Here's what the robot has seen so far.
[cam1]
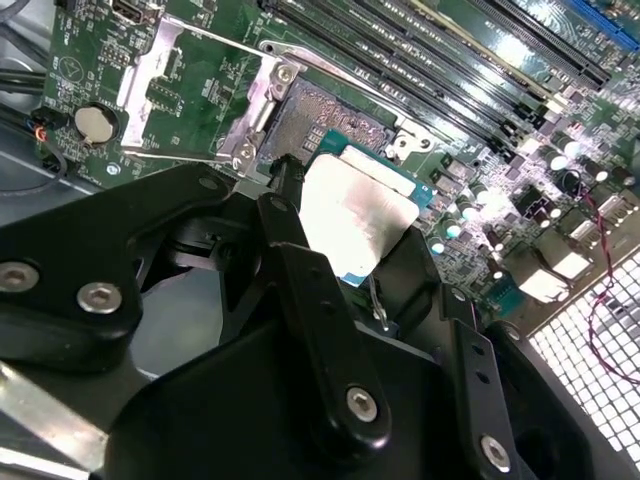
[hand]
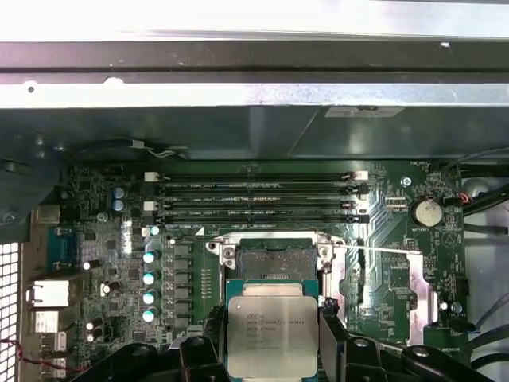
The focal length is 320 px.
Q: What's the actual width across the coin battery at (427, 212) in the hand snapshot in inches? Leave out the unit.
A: 0.9
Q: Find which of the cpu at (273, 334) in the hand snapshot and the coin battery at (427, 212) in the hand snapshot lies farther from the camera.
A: coin battery
